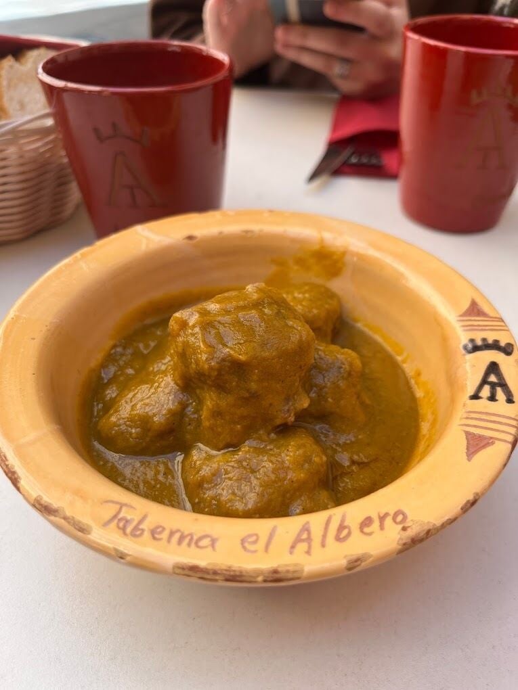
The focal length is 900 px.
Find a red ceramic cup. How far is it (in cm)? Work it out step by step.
Pixel: (141, 126)
Edge pixels: (99, 43), (185, 212)
Size in the image = √((185 − 99)² + (212 − 43)²) = 190 px
Physical size ≈ 8.6 cm
Depth = focal length × physical size / size in the image = 900 × 8.6 / 190 = 40.7 cm
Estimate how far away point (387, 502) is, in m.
0.277
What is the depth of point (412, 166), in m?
0.452
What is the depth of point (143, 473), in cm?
31.7
